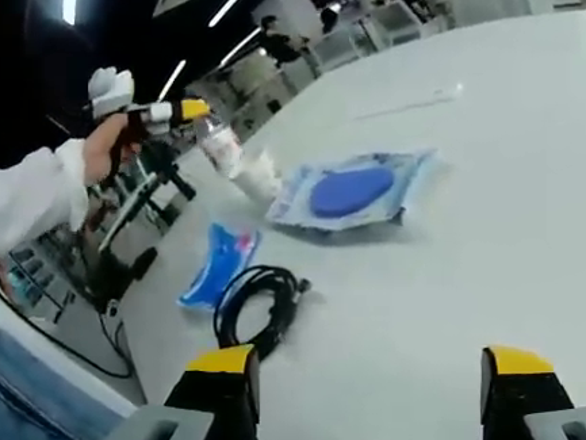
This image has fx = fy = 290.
Query: Find the distance between the point at <363, 205> and the camera. (Unit: centimetres) Roughly is fine.
Result: 28
Query: I need to know which is nearer the camera, the blue round-disc packet at <356, 192> or the bottle at <229, 155>.
Result: blue round-disc packet
Query: Could you tell me how far apart the bottle at <229, 155> and the small blue packet at <217, 264> really are? (Unit: centimetres) Roughly is fine.
Result: 16
Query: Can you measure the blue round-disc packet at <356, 192> to the point at <309, 157>? (Unit: centimetres) Roughly is fine.
Result: 22
